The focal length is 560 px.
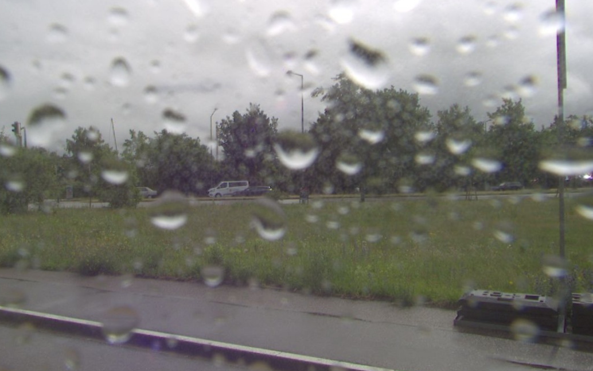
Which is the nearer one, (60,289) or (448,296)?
(448,296)

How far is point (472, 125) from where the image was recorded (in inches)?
3163

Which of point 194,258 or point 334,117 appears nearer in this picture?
point 194,258

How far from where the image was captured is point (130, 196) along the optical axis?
98.0 feet

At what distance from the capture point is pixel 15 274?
344 inches

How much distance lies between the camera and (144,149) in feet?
218

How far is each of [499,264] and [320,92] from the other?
123ft

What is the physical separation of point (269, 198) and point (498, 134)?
2287 inches

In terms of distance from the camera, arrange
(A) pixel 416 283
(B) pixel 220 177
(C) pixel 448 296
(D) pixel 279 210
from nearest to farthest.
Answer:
1. (C) pixel 448 296
2. (A) pixel 416 283
3. (D) pixel 279 210
4. (B) pixel 220 177

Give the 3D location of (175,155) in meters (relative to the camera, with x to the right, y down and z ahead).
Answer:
(-14.18, -3.33, 64.61)

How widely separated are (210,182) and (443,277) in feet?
215

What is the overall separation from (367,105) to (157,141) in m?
34.0

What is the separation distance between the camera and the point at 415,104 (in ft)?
251

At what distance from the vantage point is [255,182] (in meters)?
74.7

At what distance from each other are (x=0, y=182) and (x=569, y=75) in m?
23.3

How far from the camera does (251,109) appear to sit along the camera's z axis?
68100 millimetres

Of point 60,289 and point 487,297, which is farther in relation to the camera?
point 60,289

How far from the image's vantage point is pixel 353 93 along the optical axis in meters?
45.9

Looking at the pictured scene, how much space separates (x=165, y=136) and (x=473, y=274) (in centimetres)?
6485

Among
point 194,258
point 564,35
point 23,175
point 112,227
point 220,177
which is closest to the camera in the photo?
point 564,35

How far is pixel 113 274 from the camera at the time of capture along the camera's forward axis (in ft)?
28.4

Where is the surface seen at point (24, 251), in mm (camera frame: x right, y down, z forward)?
(-4980, 1173, 9762)

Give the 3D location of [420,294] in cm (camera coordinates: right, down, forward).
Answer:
(144, 125, 696)
